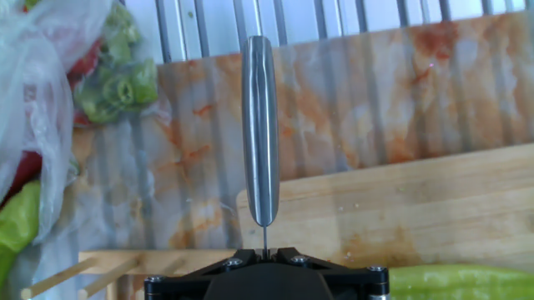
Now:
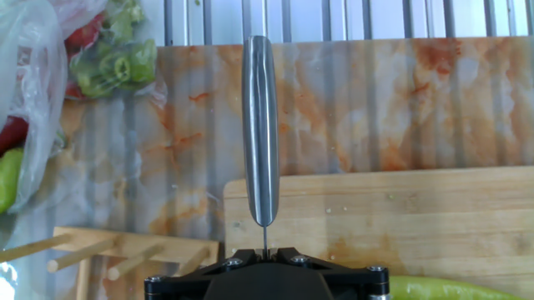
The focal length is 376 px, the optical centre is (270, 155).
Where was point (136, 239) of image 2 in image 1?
[157, 255]
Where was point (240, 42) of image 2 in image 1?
[237, 51]
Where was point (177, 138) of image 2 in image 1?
[186, 153]
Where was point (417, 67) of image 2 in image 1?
[416, 54]
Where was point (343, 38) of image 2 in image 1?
[338, 34]
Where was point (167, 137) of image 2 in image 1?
[176, 153]
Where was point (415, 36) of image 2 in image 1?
[410, 23]
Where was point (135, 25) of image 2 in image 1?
[132, 45]
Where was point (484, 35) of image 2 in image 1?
[480, 14]
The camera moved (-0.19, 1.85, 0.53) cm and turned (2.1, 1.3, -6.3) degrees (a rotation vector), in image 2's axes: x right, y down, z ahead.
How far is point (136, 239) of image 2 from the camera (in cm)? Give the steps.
Match in image 1: (157, 255)
Lens distortion: small
Without the rotation = (157, 255) rotated by (-2.1, -1.3, 6.3) degrees = (135, 257)
Disparity in y = 257 − 239 = 18 px
Pixels from centre = 257 − 155 = 102 px
Depth = (focal length × move down − pixels from centre × move ahead) ÷ disparity = (376 × 1.85 − 102 × 0.53) ÷ 18 = (695.6 − 54.06) ÷ 18 = 641.54 ÷ 18 = 35.6 cm
